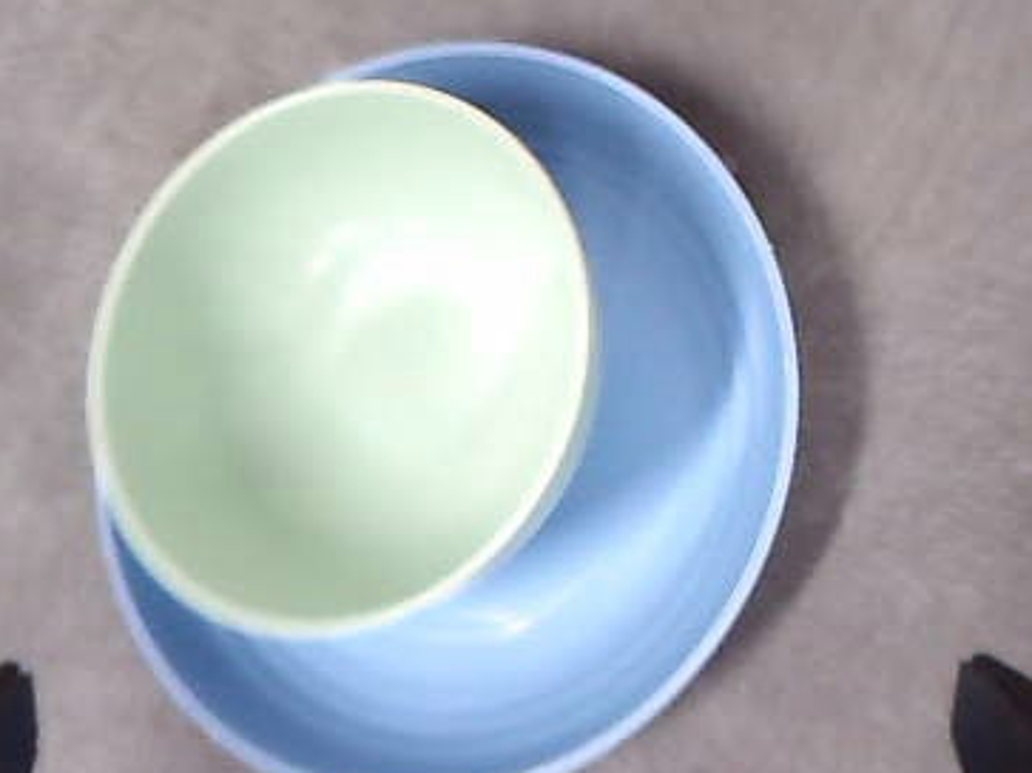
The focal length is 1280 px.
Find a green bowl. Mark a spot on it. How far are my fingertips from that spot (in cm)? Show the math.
Where the fingertips would meet: pixel (504, 701), depth: about 12.3 cm
Green bowl: pixel (342, 368), depth: about 35.8 cm
Forward = object depth - fingertip depth = 35.8 - 12.3 = 23.5 cm
Right of the fingertips: about -4.4 cm
Down from the fingertips: about -3.7 cm
Total distance = sqrt(forward^2 + right^2 + down^2) = sqrt(23.5^2 + (-4.4)^2 + (-3.7)^2) = 24.2 cm
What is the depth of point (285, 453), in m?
0.353
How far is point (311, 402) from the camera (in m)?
0.358
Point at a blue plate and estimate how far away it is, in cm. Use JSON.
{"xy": [467, 703], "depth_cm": 32.8}
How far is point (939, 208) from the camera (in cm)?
31.3
